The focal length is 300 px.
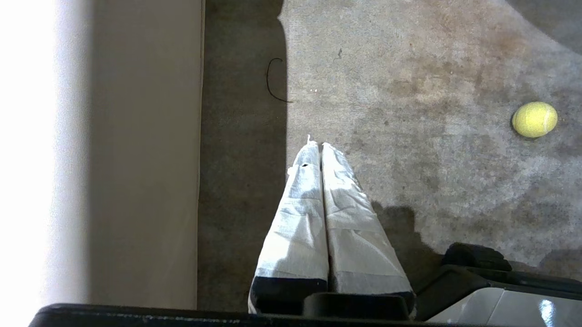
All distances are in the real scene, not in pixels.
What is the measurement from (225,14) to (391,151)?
1.420ft

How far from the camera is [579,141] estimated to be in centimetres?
58.7

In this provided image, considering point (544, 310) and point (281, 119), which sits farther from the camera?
point (281, 119)

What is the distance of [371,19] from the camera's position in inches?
23.17

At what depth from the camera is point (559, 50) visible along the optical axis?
58.6 cm

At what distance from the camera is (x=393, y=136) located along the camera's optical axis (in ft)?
1.934

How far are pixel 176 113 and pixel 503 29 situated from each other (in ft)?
2.136

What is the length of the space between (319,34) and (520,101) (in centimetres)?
42.8

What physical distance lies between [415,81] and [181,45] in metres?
0.453

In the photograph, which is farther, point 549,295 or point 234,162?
point 234,162

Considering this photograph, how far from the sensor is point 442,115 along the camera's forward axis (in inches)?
23.16

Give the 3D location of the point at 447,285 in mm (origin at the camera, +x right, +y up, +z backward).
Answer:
(199, -151, -373)

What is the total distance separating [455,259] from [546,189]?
0.788 feet

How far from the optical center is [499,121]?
23.13 inches

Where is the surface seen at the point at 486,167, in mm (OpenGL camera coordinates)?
(394, 1, -588)

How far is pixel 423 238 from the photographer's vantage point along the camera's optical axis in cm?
59.2

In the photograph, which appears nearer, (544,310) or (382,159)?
(544,310)

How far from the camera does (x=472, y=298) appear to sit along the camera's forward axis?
0.339 metres

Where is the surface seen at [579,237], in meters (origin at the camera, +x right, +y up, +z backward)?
(0.580, -0.141, -0.588)

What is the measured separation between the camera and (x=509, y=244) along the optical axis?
0.589m

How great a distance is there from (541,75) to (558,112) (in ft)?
0.272
